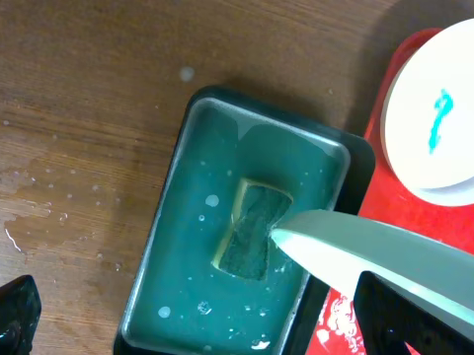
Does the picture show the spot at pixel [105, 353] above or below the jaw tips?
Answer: Below.
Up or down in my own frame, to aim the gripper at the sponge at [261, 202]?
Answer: Down.
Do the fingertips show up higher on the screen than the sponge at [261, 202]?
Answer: No.
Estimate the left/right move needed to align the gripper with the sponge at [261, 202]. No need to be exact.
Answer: Right: 6 cm.
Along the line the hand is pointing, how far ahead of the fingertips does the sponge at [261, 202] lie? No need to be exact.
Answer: 20 cm.
